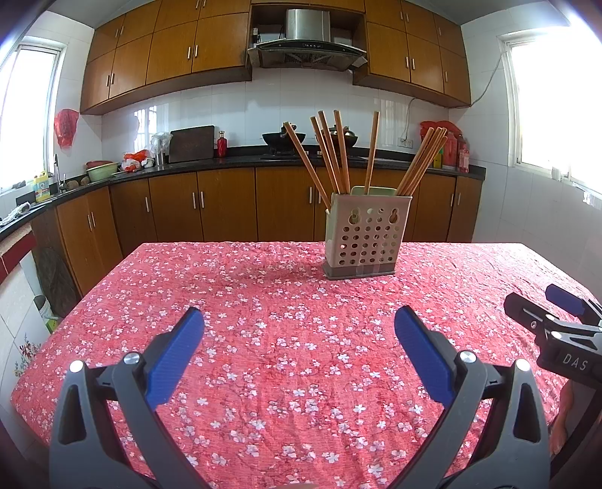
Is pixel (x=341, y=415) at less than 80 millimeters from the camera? no
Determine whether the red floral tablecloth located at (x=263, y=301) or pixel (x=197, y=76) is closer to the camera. The red floral tablecloth located at (x=263, y=301) is closer.
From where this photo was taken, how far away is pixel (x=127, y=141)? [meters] Estimated at 1.612 meters.
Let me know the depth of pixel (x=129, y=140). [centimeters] I'd estimate 161.0 centimeters.
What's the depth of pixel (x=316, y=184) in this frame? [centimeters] Its depth is about 31.2 centimeters.
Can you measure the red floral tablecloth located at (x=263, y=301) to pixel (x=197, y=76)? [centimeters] Around 180.6 centimeters.
